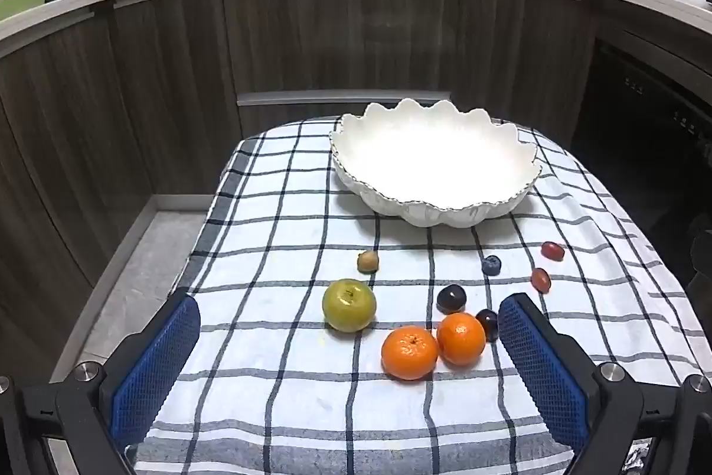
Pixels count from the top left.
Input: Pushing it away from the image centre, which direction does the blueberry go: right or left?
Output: Right.
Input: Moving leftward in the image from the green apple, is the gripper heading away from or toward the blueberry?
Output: Away from.
